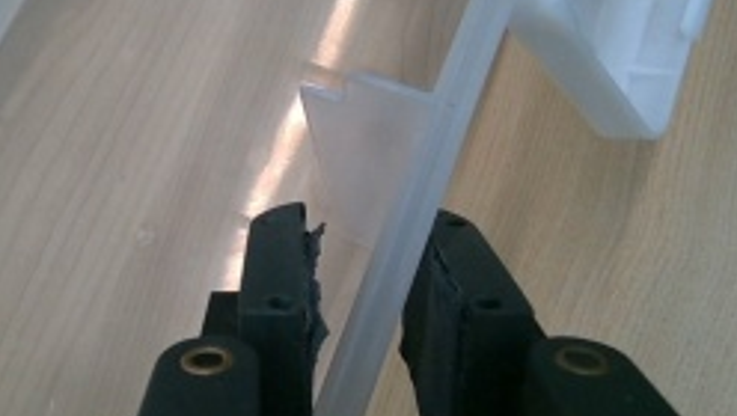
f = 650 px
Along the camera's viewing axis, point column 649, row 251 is 17.8 centimetres out.
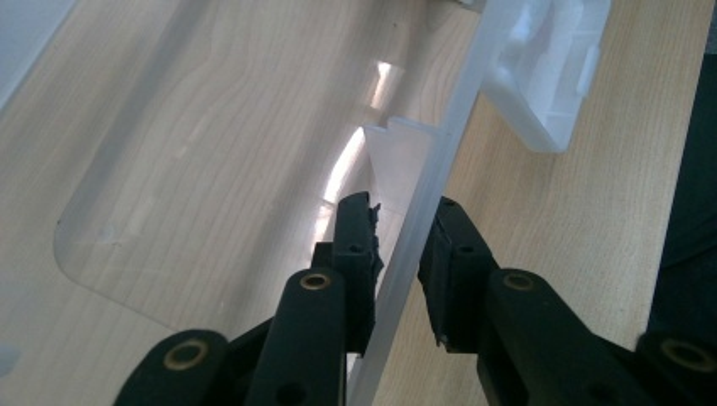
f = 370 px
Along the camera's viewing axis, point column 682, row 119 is 17.4 centimetres out.
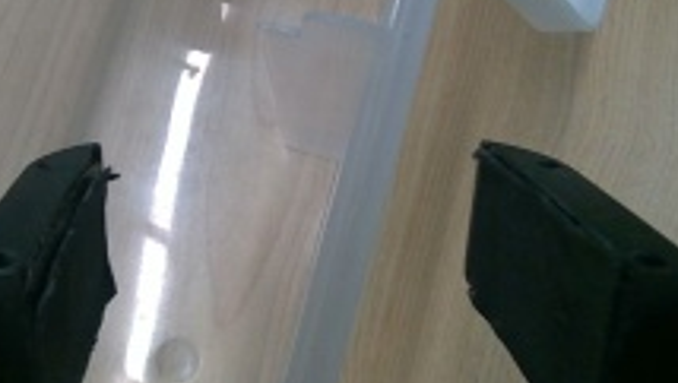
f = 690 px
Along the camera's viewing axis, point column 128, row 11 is 19.6 centimetres out.
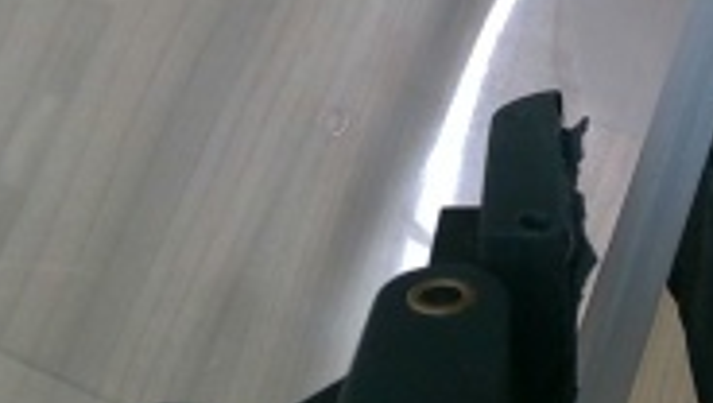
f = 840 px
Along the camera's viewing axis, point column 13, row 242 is 21.0 centimetres out.
